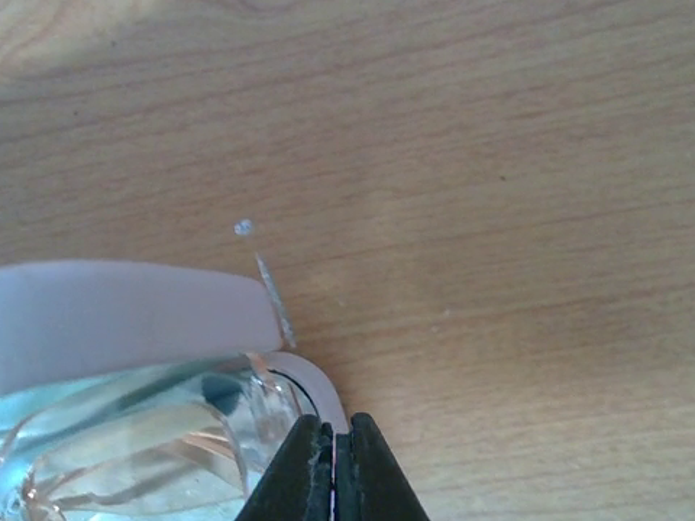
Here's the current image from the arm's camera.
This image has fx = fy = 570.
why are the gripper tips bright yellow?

they're not yellow, they're dark, almost black.

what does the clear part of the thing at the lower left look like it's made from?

it looks like clear, shiny plastic.

Determine whether the spot near x=83, y=479 is located at a distance greater than 7.9 inches from the camera. Write 1 for yes and 0 for no.

0

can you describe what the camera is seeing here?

a pale pinkish object with a clear, shiny section sits at the lower left on a surface with a wood grain pattern. the dark tips of a gripper poke in at the bottom, and most of the rest of the surface is empty apart from a few small specks.

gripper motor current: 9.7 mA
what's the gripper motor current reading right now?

the gripper motor current is reading 9.7 mA.

